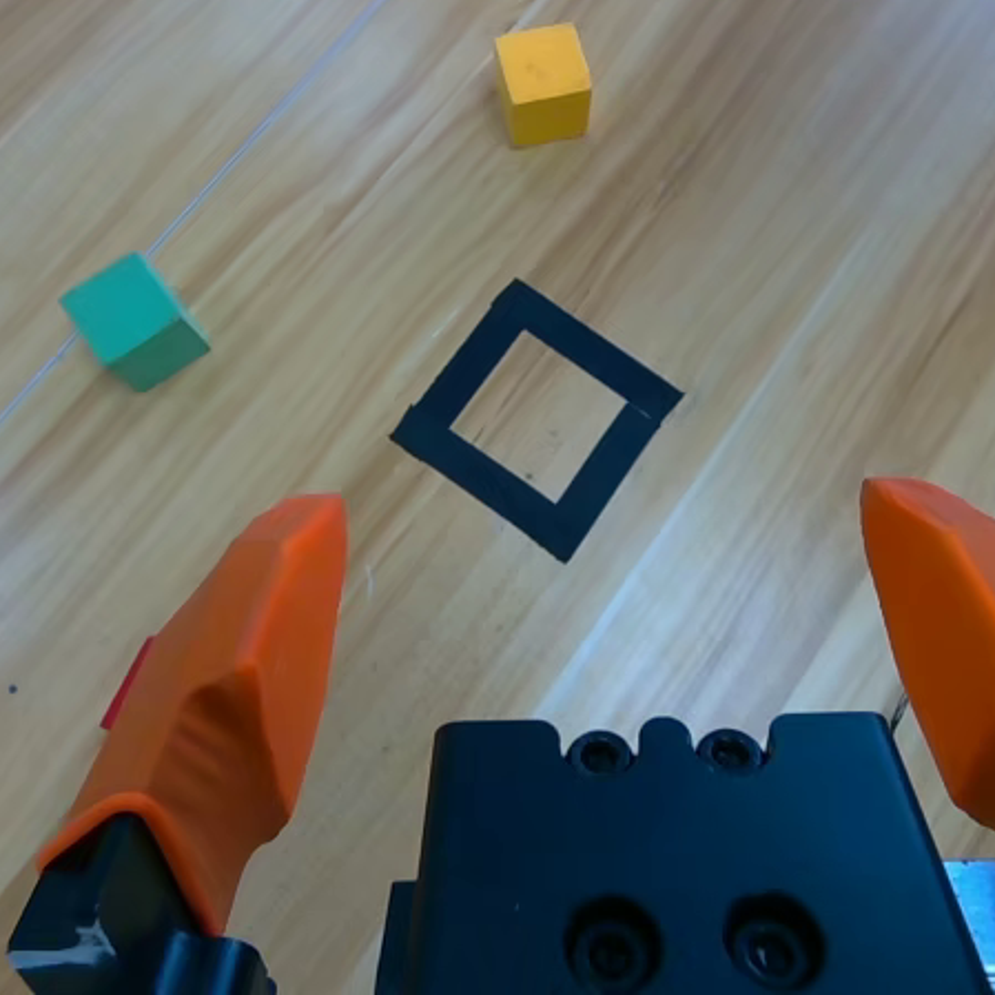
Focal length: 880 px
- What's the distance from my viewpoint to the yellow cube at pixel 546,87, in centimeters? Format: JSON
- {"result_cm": 41.5}
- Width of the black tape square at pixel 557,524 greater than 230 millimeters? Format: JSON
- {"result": false}
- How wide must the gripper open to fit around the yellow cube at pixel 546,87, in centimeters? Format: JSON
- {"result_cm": 4.2}
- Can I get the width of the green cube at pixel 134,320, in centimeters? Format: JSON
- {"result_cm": 4.3}
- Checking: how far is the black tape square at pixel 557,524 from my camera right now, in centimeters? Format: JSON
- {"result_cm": 40.9}
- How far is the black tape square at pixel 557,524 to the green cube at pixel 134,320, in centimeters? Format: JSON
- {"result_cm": 20.9}
